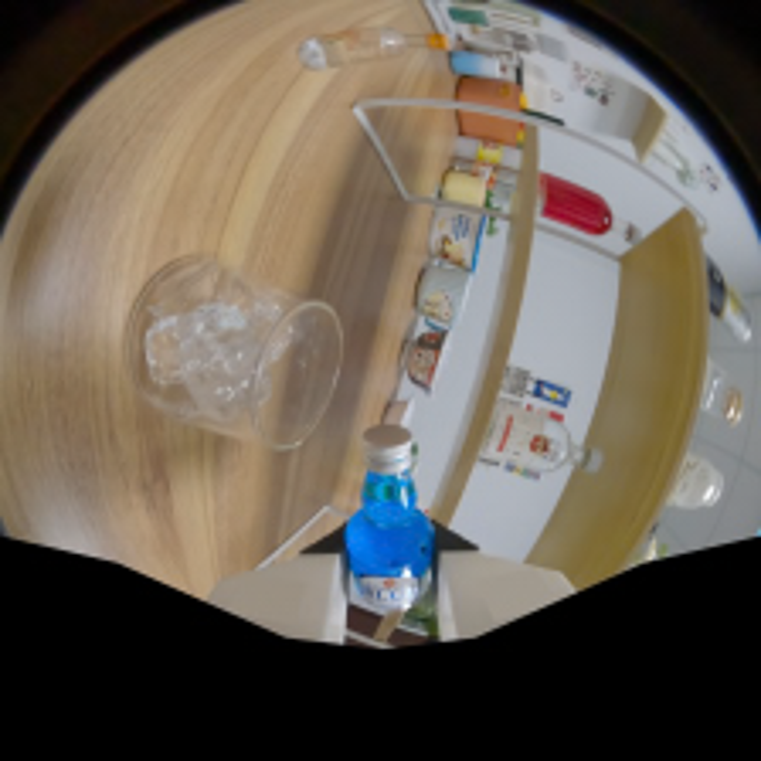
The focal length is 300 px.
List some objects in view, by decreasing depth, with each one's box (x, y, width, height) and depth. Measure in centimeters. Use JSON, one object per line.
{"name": "clear bottle", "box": [479, 397, 122, 75], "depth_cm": 17.5}
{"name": "wooden shelf", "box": [431, 126, 109, 401], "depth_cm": 15.7}
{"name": "red bottle", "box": [540, 173, 99, 68], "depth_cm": 15.2}
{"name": "ice cube", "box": [146, 316, 37, 68], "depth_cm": 9.6}
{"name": "clear glass cup", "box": [126, 255, 217, 197], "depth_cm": 9.3}

